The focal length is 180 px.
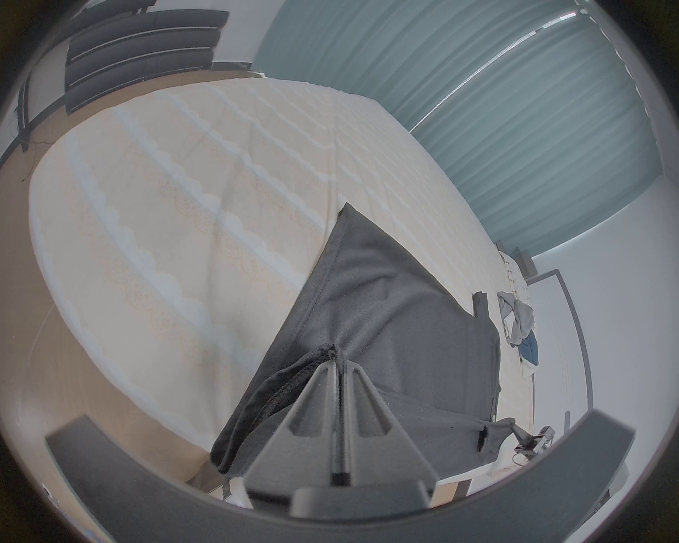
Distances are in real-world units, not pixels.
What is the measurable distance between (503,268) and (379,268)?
142.6 centimetres

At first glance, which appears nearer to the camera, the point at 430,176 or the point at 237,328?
the point at 237,328

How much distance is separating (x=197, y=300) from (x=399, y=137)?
916 millimetres

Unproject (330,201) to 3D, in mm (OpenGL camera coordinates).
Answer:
(-11, 93, -234)

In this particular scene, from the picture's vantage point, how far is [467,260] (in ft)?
1.690

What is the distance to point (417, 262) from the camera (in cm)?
27.5

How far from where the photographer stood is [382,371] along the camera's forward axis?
0.571 feet

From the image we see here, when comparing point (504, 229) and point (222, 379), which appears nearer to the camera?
point (222, 379)

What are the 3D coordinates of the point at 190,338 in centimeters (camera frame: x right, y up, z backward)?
(-10.1, -4.6, -10.1)

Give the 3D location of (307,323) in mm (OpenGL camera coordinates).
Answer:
(-26, -44, -151)

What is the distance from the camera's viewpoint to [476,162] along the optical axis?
108.7 centimetres

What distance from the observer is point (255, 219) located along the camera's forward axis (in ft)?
0.539

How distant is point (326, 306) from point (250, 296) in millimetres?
67

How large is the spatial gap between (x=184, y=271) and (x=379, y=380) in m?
0.199

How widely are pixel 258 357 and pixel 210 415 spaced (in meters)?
0.056

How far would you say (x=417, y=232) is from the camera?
35.4cm

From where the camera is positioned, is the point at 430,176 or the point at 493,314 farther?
the point at 430,176

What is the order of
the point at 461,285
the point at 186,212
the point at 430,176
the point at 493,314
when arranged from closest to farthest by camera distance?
the point at 186,212
the point at 461,285
the point at 493,314
the point at 430,176

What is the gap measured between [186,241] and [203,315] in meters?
0.061

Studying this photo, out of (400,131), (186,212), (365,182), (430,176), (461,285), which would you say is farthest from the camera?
(400,131)

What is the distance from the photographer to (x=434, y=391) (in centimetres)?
20.6

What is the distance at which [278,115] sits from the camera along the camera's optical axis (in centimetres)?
26.1

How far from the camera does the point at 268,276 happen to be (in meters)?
0.151
